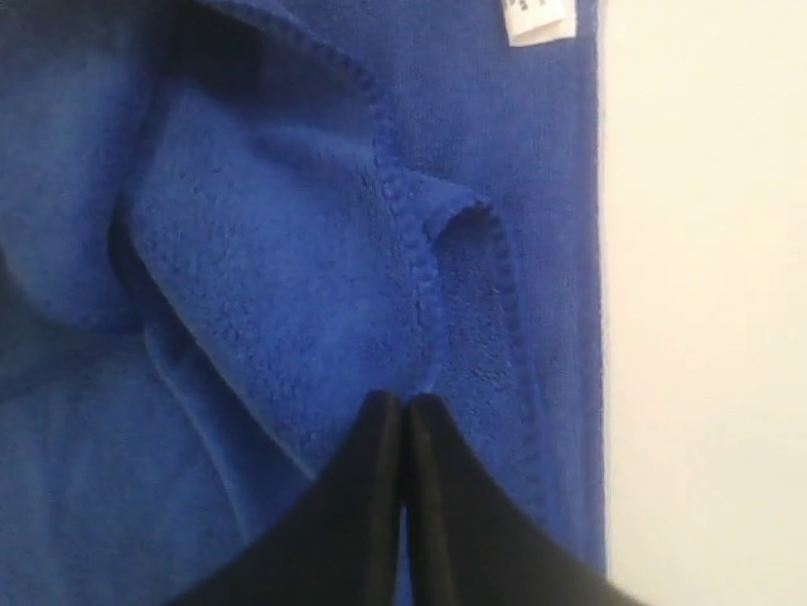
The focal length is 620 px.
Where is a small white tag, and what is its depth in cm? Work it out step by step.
Location: (541, 19)
Endpoints: (505, 23), (575, 23)
Apparent span = 575 - 505 = 70 px
Actual span ≈ 1.8 cm
Depth = focal length × actual span / apparent span = 620 × 1.8 / 70 = 15.9 cm
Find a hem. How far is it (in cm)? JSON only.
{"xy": [409, 253], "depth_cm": 16.5}
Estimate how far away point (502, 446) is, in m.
0.17
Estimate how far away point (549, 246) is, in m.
0.16
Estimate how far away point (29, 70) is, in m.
0.19
